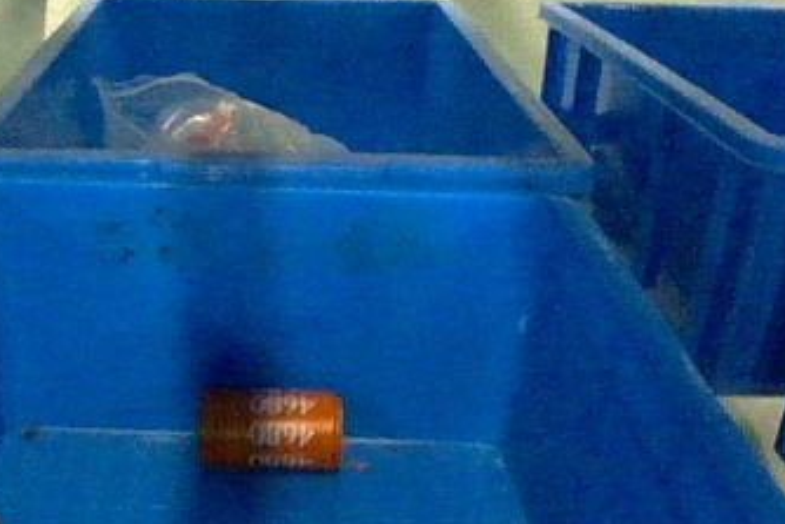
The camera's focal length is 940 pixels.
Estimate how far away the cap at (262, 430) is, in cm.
50.9
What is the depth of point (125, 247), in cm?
50.1
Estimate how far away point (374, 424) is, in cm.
54.7
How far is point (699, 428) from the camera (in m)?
0.307
